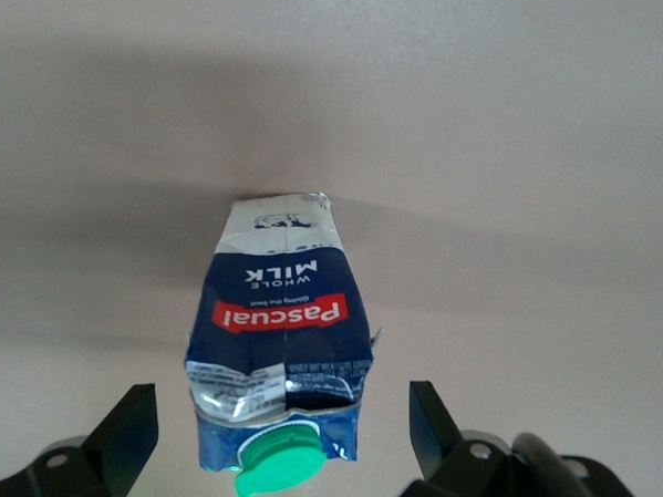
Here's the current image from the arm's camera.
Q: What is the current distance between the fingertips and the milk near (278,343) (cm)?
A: 2.0
